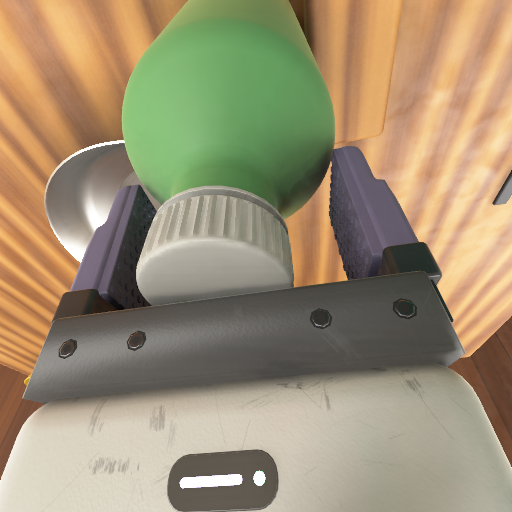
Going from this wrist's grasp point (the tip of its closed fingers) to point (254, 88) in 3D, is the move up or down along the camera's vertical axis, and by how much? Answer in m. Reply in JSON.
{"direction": "up", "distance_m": 0.025}

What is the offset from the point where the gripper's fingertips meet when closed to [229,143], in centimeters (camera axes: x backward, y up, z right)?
(4.5, 0.8, -0.2)

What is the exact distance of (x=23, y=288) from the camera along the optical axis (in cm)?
45.9

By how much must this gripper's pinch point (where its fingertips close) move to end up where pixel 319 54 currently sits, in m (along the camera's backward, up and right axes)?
(-0.067, 0.114, 0.050)

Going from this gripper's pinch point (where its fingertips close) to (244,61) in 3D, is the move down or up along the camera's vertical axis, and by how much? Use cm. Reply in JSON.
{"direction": "up", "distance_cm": 3.3}

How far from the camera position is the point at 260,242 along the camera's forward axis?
0.204 feet

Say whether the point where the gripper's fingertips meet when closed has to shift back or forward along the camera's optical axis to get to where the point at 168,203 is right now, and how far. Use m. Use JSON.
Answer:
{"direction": "back", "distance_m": 0.056}

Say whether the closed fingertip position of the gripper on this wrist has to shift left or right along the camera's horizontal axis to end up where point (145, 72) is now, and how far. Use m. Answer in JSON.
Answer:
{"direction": "left", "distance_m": 0.029}

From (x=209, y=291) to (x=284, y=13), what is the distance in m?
0.126

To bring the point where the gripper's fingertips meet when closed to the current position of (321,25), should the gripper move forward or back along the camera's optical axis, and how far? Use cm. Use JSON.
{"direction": "forward", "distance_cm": 5.5}

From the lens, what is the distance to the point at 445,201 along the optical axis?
0.329 m

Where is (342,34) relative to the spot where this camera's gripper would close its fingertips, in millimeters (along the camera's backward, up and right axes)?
(-59, 121, 63)

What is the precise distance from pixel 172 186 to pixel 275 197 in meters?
0.033

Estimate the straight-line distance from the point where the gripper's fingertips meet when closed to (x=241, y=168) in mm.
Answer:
47

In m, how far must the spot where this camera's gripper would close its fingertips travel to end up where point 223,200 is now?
0.063

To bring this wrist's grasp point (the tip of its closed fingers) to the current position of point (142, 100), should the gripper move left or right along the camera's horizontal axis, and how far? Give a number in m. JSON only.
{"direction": "left", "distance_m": 0.031}

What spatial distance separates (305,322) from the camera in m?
0.063

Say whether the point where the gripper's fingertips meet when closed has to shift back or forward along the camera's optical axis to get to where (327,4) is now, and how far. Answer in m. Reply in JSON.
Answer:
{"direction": "forward", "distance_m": 0.047}

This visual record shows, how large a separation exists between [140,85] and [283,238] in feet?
0.229

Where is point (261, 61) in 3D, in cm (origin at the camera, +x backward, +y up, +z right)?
(-8.5, 5.8, 0.2)
